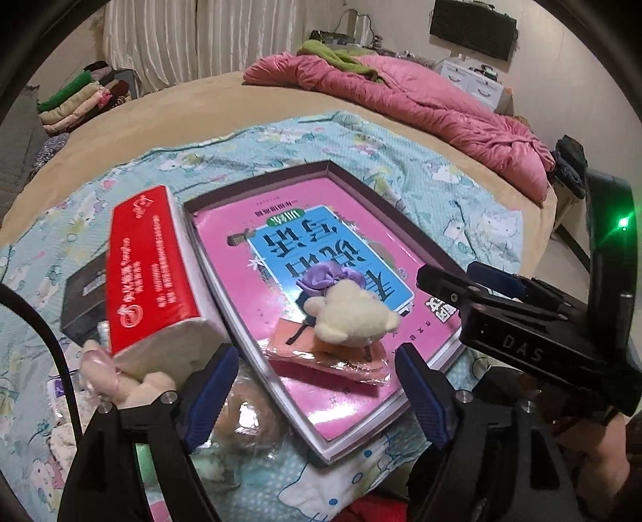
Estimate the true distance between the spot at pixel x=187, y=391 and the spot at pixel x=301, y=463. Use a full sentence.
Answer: Going straight from the spot at pixel x=187, y=391 to the spot at pixel x=301, y=463 covers 12.8 cm.
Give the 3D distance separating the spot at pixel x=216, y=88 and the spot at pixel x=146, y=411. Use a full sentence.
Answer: distance from the spot at pixel x=216, y=88 to the spot at pixel x=146, y=411 is roughly 128.9 cm
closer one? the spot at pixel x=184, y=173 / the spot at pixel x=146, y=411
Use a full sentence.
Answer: Of the two, the spot at pixel x=184, y=173 and the spot at pixel x=146, y=411, the one nearest the camera is the spot at pixel x=146, y=411.
